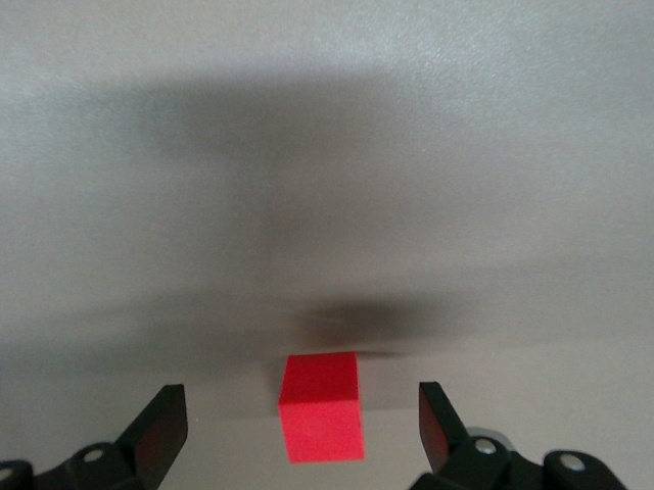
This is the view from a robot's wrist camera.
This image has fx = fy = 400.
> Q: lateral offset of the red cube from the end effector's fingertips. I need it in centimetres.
Approximately 0.7 cm right.
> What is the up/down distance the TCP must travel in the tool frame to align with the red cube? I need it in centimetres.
Move 0.9 cm down.
